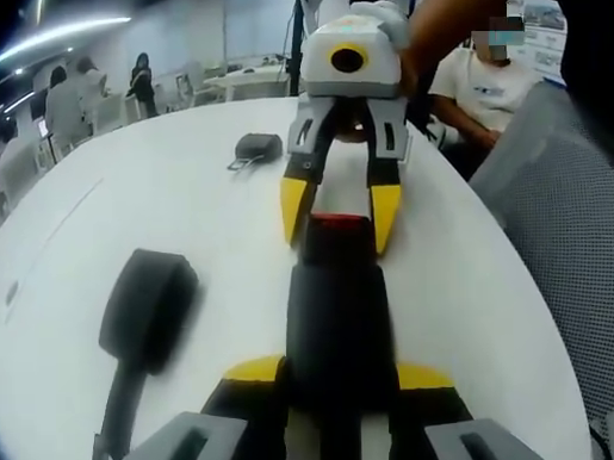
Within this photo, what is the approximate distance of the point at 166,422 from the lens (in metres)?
0.089

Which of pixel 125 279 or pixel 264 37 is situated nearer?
pixel 125 279

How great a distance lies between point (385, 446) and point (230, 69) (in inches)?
173.72

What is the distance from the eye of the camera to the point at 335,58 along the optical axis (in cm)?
15.5

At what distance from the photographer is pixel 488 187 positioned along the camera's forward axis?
250mm

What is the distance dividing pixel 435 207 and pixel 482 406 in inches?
7.39

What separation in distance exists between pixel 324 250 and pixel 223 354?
8.5 cm

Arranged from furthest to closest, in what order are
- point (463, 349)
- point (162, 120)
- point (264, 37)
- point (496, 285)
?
point (264, 37), point (162, 120), point (496, 285), point (463, 349)

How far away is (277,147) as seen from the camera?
0.310 m

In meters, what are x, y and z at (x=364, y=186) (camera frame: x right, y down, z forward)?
(0.059, -0.046, 0.257)

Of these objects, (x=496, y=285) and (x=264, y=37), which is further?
(x=264, y=37)

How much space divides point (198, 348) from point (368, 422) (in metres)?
0.102

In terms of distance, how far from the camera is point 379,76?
0.520 ft

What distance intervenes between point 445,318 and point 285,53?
14.085ft

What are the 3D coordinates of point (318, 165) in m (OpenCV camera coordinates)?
(0.009, -0.052, 0.195)

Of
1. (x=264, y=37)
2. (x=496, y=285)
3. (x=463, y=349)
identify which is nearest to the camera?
(x=463, y=349)

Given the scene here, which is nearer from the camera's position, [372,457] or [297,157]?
[372,457]

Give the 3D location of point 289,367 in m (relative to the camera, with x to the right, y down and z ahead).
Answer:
(-0.009, 0.056, 0.093)

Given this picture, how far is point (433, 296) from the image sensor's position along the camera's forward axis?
0.149 m

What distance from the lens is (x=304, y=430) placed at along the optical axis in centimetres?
9.0

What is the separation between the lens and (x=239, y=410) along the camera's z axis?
0.210ft

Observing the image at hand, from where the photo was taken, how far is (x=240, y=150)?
0.972 ft

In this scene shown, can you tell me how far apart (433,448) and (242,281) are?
14.7cm
